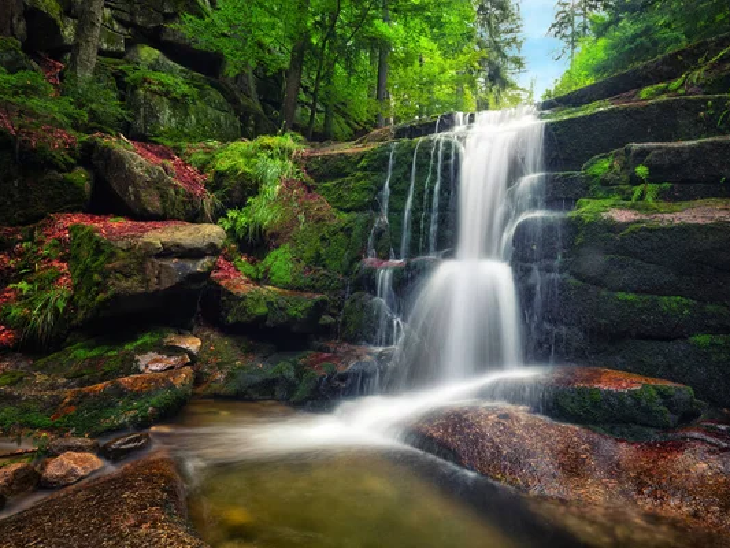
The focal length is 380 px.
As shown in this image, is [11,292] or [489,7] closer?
[11,292]

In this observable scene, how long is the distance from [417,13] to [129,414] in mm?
12491

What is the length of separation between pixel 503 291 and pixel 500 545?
4193 mm

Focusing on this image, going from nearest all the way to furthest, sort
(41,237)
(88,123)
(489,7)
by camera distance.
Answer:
(41,237)
(88,123)
(489,7)

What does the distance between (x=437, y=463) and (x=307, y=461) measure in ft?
4.71

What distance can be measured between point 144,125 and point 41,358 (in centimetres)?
667

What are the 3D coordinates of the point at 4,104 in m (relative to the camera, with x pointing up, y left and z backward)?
(2.97, 6.32, -6.75)

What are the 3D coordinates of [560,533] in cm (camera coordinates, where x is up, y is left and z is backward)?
(-200, -151, -288)

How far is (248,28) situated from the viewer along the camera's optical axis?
35.5 feet

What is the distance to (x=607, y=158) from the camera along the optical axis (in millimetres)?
6520

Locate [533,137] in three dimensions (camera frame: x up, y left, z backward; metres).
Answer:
(2.94, -3.65, -8.06)

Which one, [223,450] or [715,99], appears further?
[715,99]

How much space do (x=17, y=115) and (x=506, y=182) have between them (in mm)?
9410

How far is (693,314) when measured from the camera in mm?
4471

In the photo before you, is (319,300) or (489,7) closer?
(319,300)

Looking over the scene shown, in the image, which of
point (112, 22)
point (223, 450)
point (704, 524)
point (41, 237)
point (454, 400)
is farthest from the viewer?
point (112, 22)

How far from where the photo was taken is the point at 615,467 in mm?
3455

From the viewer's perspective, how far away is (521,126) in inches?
341

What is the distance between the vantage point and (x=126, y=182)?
7.24 m

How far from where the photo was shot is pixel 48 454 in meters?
3.85

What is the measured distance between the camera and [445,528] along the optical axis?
9.90 feet

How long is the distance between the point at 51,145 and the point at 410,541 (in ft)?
27.6

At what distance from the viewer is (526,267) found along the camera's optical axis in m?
5.98
